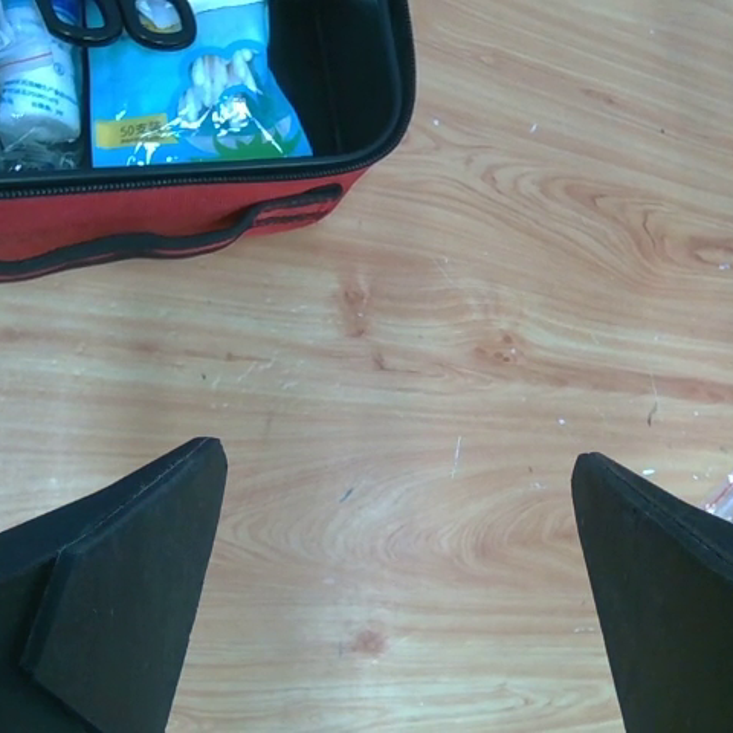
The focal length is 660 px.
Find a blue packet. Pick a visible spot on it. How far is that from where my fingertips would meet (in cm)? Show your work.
Where the fingertips would meet: pixel (395, 455), depth ≈ 14.9 cm
Blue packet: pixel (190, 106), depth ≈ 28.5 cm
Forward = object depth - fingertip depth = 28.5 - 14.9 = 13.6 cm
Right of the fingertips ≈ -9.0 cm
Down from the fingertips ≈ -13.5 cm
Distance = √(forward² + right² + down²) = √(13.6² + (-9.0)² + (-13.5)²) = 21.2 cm
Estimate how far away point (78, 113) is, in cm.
27.2
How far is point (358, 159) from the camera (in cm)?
25.6
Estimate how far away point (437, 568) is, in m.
0.347
